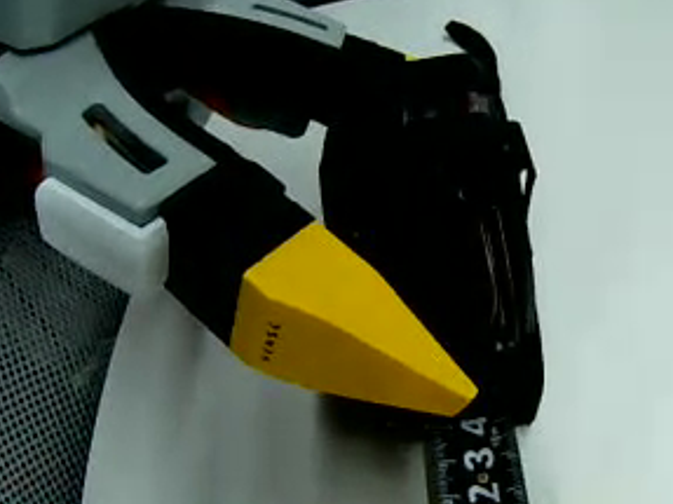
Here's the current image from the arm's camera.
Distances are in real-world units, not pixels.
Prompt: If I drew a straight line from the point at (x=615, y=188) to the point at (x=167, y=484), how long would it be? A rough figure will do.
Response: Best guess: 21cm.

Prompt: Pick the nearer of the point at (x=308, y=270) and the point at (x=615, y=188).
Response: The point at (x=308, y=270) sits closer.

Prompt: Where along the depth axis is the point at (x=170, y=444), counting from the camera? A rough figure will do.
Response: I'd say 17cm.

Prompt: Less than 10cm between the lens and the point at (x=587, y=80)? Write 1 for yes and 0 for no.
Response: 0

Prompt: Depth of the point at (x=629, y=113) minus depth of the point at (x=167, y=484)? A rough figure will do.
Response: By about 4cm.

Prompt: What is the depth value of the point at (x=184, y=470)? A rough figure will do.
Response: About 16cm.

